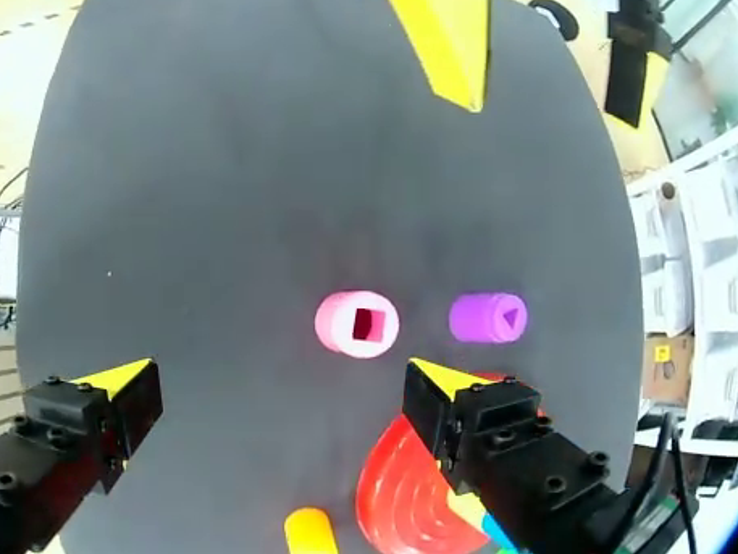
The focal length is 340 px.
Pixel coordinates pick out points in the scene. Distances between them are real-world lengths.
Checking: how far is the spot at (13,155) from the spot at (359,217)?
~1.382 m.

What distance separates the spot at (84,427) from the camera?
~0.052 m.

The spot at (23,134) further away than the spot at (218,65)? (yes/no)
Yes.

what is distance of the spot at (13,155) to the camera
~0.665 m.

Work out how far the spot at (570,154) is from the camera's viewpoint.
~0.327 m.

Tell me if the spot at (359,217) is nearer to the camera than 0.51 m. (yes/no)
Yes.

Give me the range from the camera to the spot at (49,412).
~0.050 m.

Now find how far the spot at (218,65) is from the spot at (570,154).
~0.375 m.

